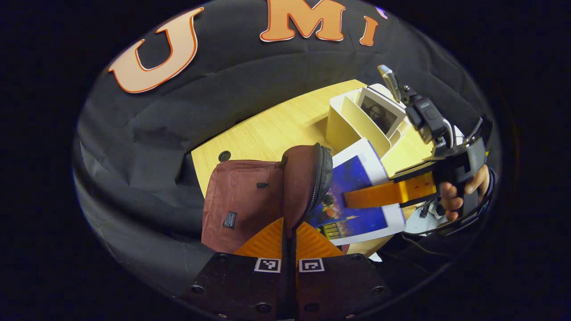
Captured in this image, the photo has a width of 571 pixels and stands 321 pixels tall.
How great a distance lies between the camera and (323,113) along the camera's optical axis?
280mm

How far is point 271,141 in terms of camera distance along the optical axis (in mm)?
265

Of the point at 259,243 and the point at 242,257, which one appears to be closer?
the point at 242,257

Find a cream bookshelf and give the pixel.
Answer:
(353, 123)

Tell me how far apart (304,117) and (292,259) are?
10.95 inches

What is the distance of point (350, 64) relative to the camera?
24.2 centimetres

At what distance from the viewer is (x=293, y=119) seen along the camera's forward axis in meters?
0.281

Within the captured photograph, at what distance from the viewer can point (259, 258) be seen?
63mm

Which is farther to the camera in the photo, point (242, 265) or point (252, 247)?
point (252, 247)

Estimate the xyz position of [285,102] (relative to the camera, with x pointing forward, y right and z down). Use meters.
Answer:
(0.306, 0.001, -0.160)

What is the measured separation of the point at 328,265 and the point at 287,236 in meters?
0.049

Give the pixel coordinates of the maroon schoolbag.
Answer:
(241, 201)

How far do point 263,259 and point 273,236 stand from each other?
34 mm

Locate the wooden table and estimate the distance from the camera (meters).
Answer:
(277, 129), 0.274 meters

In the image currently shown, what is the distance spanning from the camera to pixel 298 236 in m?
0.097

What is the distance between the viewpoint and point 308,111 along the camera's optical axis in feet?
0.939

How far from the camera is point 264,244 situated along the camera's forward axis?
8.5 cm

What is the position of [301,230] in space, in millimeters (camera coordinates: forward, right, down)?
(105, 14, 63)

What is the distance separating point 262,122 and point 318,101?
0.464 feet

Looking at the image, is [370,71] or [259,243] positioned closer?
[259,243]
